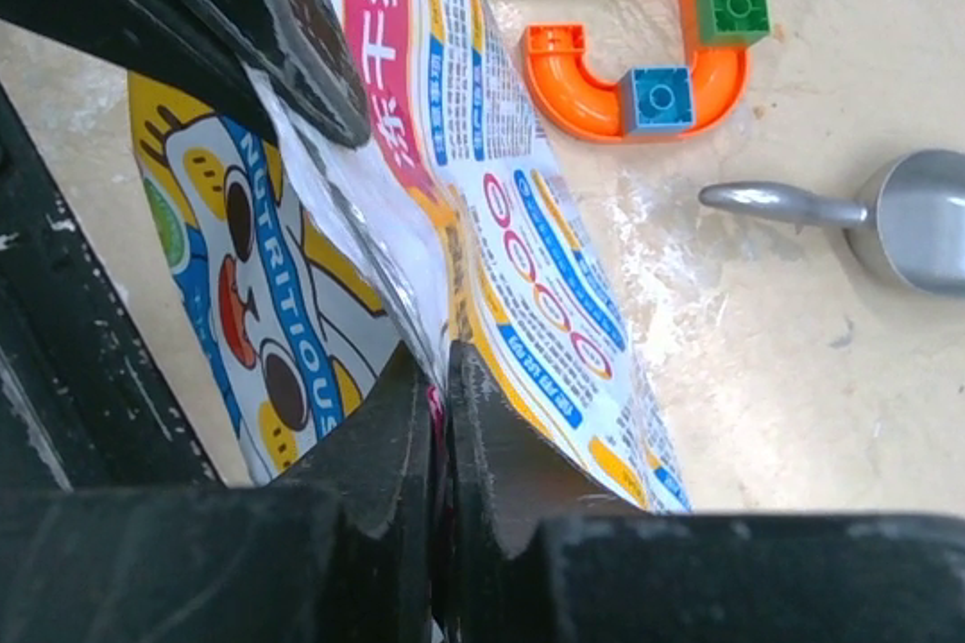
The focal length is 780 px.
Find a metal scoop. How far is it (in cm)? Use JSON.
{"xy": [962, 228], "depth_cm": 43.7}
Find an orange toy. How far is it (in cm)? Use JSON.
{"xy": [579, 102], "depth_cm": 42.2}
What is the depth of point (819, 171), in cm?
44.9
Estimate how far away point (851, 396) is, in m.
0.440
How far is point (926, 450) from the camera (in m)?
0.443
